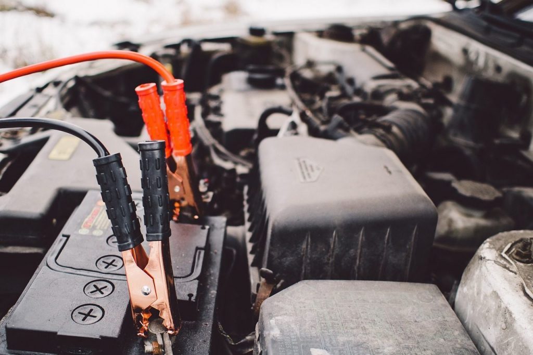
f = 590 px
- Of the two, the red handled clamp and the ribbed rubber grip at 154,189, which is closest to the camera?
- The ribbed rubber grip.
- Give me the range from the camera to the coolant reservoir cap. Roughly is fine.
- 77 centimeters.
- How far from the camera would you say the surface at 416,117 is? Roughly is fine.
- 92 centimeters.
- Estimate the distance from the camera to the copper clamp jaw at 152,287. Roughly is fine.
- 55 centimeters.
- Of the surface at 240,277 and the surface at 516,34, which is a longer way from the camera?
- The surface at 516,34.
